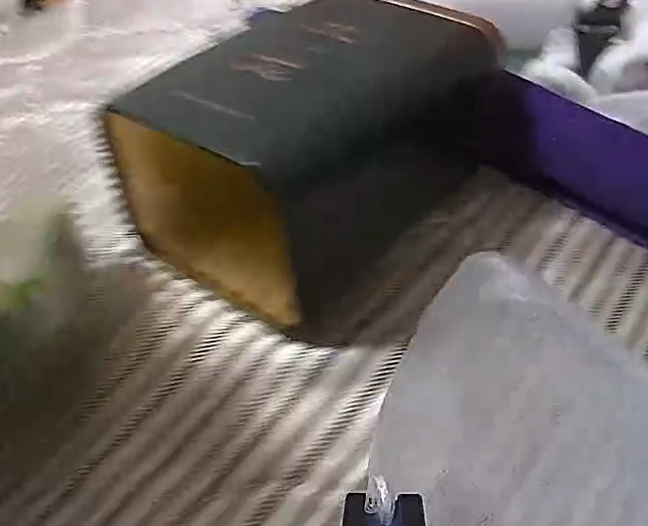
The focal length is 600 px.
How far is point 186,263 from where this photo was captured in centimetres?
19.3

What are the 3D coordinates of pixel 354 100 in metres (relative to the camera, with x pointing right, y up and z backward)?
(0.008, 0.044, -0.158)

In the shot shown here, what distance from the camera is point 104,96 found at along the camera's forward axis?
299 millimetres

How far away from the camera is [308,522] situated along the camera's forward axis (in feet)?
0.458

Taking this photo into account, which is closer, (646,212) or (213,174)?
(213,174)

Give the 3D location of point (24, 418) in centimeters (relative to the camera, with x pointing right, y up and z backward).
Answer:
(-9.3, -4.4, -16.4)

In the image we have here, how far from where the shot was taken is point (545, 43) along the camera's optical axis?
252 mm

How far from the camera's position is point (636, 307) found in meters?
0.185

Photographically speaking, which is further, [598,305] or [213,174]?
[598,305]

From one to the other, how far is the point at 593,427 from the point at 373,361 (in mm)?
67

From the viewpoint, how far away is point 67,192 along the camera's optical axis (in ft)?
0.786

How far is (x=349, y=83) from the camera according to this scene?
0.534ft

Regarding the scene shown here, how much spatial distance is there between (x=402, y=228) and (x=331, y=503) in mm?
96

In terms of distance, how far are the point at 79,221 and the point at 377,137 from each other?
0.130m

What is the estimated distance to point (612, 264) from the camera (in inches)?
7.83

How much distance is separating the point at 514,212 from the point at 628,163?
48 millimetres

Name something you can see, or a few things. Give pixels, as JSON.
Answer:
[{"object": "clear plastic bag", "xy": [527, 417]}]

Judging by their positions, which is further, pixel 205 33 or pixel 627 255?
pixel 205 33
